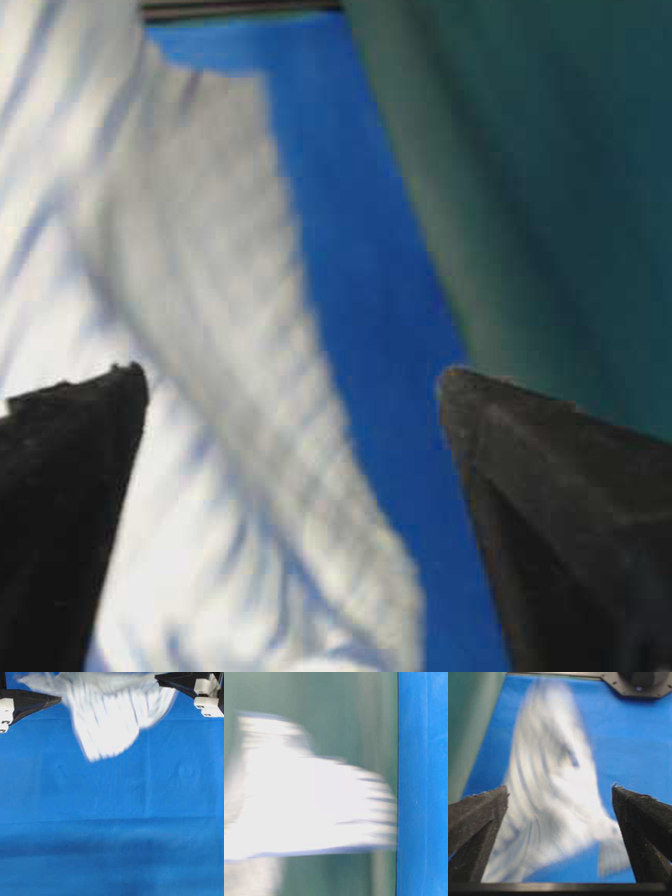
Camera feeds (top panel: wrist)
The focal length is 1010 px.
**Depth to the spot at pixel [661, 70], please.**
Approx. 476 millimetres

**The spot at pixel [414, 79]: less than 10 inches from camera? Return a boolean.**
False

